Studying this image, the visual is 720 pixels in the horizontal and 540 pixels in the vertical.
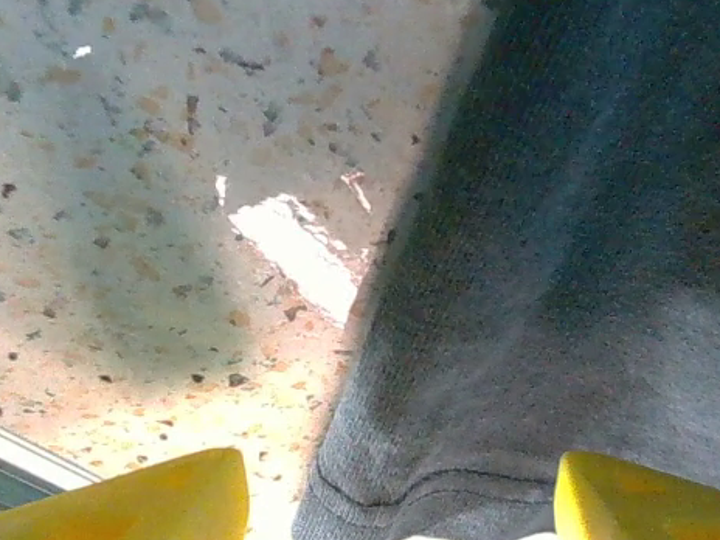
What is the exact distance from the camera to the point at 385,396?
0.326 feet

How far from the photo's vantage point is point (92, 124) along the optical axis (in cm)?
7.6

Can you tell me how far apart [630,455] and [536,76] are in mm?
90

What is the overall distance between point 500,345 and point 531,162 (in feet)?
0.111

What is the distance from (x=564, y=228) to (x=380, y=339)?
0.107 feet

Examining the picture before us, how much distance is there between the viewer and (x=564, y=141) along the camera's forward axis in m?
0.077

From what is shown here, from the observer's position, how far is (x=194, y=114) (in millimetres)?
77

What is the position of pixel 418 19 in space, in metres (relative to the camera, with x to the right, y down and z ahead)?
(0.007, -0.030, 0.072)

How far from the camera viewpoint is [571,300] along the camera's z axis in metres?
0.098

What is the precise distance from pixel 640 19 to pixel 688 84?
1.3 centimetres

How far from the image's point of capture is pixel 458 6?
0.071 meters

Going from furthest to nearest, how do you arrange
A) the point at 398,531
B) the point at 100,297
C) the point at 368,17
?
the point at 398,531 → the point at 100,297 → the point at 368,17

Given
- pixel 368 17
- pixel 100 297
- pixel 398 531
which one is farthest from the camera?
pixel 398 531

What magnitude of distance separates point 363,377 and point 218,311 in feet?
0.085

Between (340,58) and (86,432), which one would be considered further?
(86,432)

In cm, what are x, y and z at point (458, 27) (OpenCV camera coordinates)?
(1.2, -3.0, 7.2)

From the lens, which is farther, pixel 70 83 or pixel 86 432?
pixel 86 432

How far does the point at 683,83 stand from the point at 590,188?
18 millimetres

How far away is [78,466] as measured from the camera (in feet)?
0.378

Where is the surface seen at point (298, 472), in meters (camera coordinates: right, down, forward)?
(-0.012, 0.041, 0.123)

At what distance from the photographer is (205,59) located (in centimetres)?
7.3

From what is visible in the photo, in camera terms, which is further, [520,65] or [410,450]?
[410,450]

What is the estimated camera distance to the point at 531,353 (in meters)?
0.103
